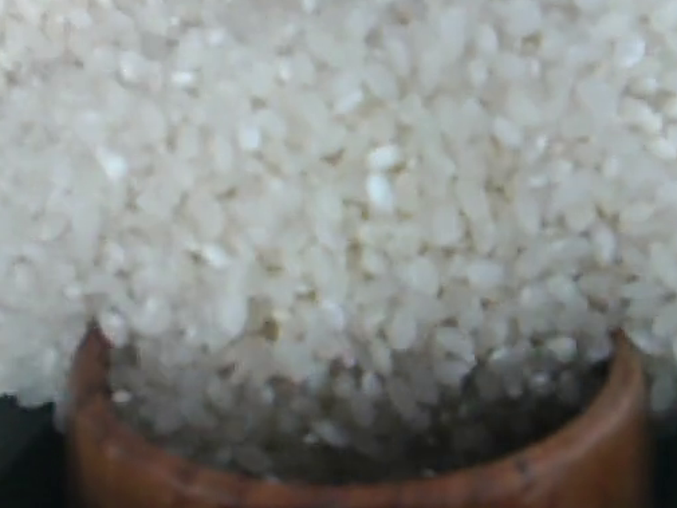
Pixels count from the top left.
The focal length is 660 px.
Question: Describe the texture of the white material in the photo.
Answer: It has a grainy texture made of many small, rounded, slightly translucent pieces packed together.

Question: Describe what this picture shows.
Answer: A blurry close-up shows a mass of white, short-grained rice filling most of the view, with the curved rim of a reddish-brown container at the bottom and dark areas at the lower corners.

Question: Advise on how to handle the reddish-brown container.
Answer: Hold it steady by its outer sides and keep it upright so that nothing inside spills.

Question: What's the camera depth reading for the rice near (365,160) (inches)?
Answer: 3.3 in.

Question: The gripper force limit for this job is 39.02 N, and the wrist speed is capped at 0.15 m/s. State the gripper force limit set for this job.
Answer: The gripper force limit is 39.02 N.

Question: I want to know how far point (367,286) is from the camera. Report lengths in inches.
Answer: 3.4 in.

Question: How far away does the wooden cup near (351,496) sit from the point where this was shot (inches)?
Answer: 2.5 in.

